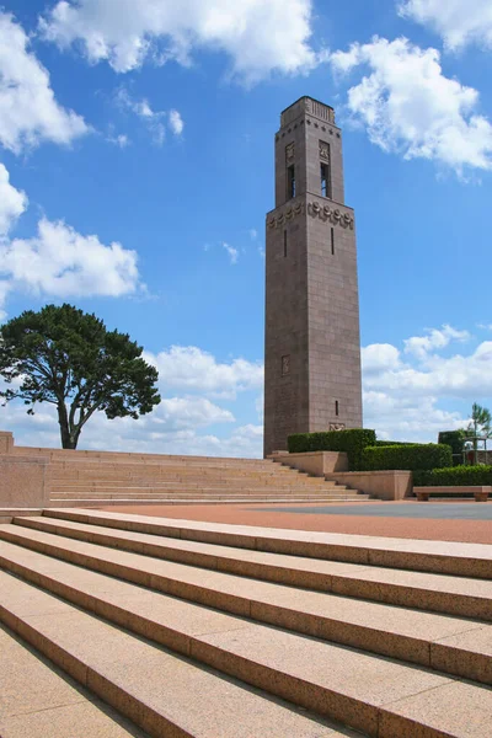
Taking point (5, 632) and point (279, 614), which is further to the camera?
point (5, 632)

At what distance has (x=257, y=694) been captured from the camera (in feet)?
9.92

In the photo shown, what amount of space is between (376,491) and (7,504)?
478 inches

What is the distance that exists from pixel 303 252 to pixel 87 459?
16907 millimetres

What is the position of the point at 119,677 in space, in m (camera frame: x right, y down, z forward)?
(-0.71, 1.74, 3.32)

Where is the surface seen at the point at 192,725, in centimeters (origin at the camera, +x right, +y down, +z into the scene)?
(-24, 160, 264)

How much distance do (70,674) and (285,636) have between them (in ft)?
4.59

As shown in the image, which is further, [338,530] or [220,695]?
[338,530]

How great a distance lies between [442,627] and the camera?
10.7 ft

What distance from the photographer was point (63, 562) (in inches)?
273

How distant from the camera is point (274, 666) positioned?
307cm

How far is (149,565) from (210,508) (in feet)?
21.8

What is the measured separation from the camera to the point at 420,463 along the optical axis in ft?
65.5

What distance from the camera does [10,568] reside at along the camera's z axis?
7.10m

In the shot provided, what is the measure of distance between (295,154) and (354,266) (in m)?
7.02

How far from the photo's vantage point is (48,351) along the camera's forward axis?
32781 millimetres

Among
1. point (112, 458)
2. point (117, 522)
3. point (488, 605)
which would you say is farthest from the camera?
point (112, 458)

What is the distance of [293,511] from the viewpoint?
11.6m

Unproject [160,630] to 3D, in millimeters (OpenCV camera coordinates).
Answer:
(-577, 1763, 3967)

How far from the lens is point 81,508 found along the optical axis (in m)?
11.9

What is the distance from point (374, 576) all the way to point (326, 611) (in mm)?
681

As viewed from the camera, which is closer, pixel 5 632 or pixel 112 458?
pixel 5 632

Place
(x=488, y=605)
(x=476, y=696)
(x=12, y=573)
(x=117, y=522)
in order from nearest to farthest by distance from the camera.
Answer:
1. (x=476, y=696)
2. (x=488, y=605)
3. (x=12, y=573)
4. (x=117, y=522)
